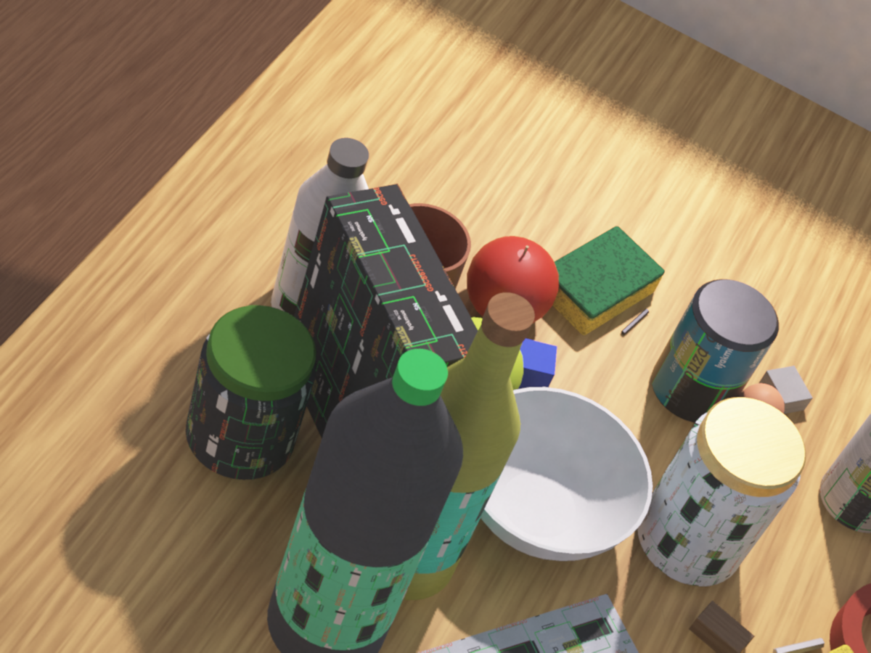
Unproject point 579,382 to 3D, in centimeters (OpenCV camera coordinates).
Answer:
(12.1, 4.7, 141.9)

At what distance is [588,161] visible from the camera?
1587mm

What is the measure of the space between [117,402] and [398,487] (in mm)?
361

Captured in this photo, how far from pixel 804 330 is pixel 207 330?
1.768 feet

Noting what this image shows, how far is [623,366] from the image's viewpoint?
4.729 feet

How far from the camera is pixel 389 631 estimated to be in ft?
4.042

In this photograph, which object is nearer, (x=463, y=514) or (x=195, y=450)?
(x=463, y=514)

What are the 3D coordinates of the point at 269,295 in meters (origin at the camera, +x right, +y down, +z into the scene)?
(-0.138, -0.026, 1.399)

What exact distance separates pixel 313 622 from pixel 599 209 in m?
0.560

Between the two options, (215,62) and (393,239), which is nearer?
(393,239)

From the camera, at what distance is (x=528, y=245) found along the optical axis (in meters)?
1.405

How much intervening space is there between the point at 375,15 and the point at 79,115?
1104mm

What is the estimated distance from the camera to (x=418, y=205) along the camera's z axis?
4.577ft

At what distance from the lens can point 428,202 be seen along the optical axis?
1507 mm

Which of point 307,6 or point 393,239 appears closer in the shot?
point 393,239

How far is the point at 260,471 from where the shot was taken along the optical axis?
1.273 m

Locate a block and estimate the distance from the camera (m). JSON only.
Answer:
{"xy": [538, 363], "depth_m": 1.381}

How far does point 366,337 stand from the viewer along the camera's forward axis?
47.26 inches
